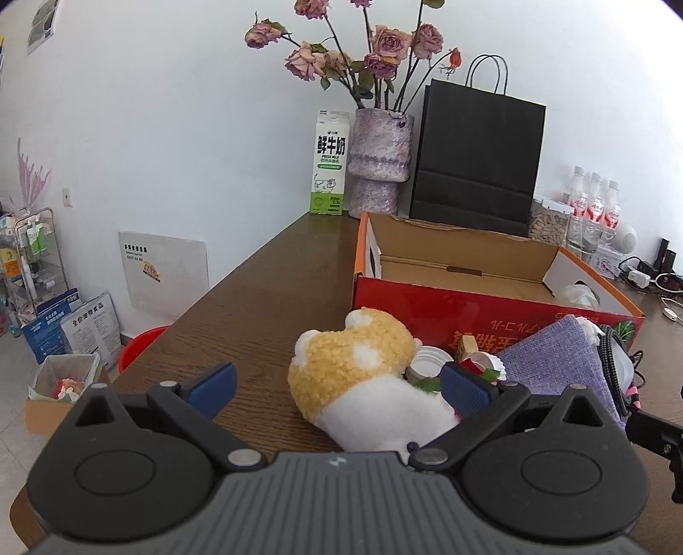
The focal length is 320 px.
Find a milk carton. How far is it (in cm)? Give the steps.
Pixel: (331, 151)
Edge pixels: (314, 161), (346, 163)
Size in the image = √((346 - 314)² + (163 - 161)²) = 32 px
Actual size ≈ 6.9 cm
Depth = focal length · actual size / size in the image = 320 · 6.9 / 32 = 69.0 cm
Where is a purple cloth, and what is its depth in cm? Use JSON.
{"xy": [558, 357], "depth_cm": 20.4}
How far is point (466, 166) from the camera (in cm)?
57.9
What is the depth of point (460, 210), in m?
0.614
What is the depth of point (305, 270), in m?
0.425
